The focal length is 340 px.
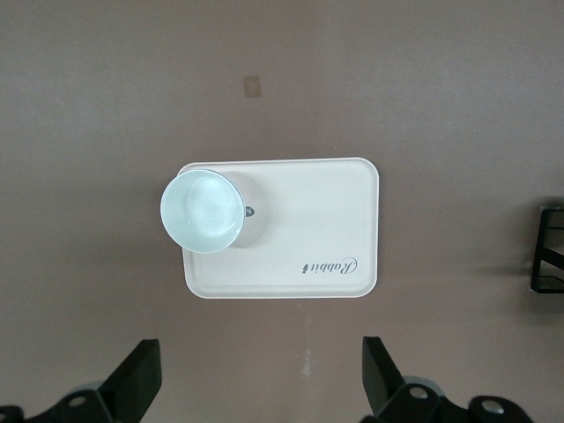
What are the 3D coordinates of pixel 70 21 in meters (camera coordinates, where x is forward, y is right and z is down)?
(0.490, -0.309, -0.280)

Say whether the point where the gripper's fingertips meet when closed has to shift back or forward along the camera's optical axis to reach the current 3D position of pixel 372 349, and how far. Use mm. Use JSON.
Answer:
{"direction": "back", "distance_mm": 28}

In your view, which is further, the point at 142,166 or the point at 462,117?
the point at 142,166

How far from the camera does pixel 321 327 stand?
0.573 meters

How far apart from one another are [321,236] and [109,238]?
0.347 m

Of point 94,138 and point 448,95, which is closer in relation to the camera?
point 448,95

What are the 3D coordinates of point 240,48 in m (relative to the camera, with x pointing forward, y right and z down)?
(0.485, -0.064, -0.237)

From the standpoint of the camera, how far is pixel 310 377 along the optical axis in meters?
0.596

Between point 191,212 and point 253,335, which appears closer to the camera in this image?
point 191,212

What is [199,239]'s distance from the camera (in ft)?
1.675

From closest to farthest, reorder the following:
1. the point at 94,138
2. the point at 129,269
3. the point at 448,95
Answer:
the point at 448,95, the point at 94,138, the point at 129,269

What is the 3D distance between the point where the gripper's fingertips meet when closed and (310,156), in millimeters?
383

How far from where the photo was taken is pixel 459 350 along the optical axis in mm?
568

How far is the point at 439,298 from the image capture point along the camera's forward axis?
55.0cm

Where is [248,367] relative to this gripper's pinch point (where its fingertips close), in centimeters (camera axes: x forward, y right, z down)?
(43.4, -5.4, 20.6)

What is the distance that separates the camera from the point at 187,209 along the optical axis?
0.517 meters

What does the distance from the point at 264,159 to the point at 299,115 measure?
8.2 centimetres

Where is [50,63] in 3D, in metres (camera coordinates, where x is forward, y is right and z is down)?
(0.505, -0.349, -0.226)

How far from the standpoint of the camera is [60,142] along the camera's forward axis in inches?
20.87

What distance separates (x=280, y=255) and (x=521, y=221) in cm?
37.2

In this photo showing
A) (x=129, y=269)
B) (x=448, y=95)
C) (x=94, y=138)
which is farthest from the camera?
(x=129, y=269)

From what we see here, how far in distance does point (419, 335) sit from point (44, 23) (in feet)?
2.461

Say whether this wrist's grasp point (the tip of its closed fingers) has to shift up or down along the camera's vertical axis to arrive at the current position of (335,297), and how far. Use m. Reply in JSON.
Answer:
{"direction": "down", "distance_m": 0.072}

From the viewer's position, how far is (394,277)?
54.7cm

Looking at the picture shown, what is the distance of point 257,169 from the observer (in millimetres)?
521

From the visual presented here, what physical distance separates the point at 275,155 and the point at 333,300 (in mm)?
252

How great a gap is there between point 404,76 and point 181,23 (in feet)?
1.070
